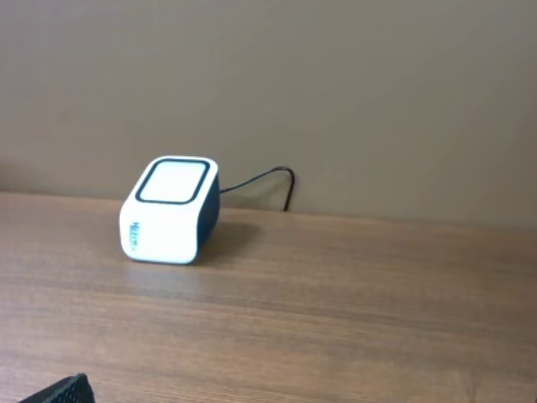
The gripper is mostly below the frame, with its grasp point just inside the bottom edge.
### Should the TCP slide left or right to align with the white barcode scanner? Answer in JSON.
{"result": "left"}

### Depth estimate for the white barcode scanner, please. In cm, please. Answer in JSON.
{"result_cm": 49.1}

